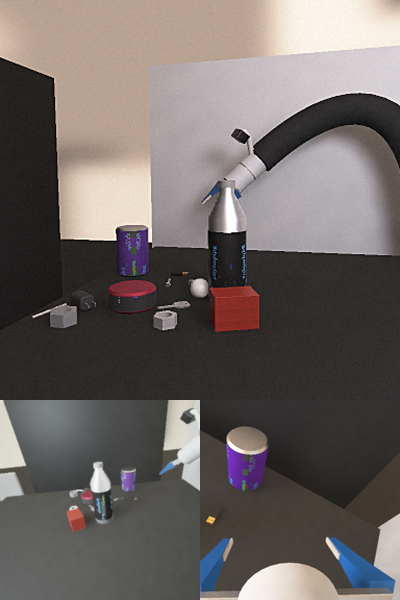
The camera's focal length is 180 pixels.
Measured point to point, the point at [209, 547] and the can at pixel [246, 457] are 17 centimetres apart.
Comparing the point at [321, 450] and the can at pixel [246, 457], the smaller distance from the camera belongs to the can at pixel [246, 457].
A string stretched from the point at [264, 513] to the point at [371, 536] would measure 23 centimetres.
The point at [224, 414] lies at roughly 82 centimetres from the camera.
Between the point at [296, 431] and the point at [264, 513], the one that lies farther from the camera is the point at [296, 431].
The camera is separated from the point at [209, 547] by 28 centimetres.
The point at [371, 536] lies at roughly 40 centimetres from the camera.
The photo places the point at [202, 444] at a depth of 40 centimetres.
